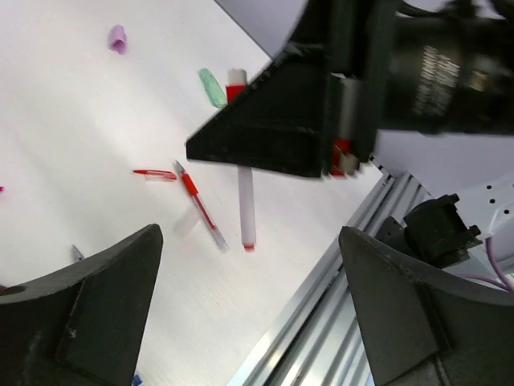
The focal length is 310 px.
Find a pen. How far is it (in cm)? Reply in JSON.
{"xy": [188, 182], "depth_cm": 39.5}
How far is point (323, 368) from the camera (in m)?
0.357
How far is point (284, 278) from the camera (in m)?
0.399
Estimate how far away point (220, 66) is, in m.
0.588
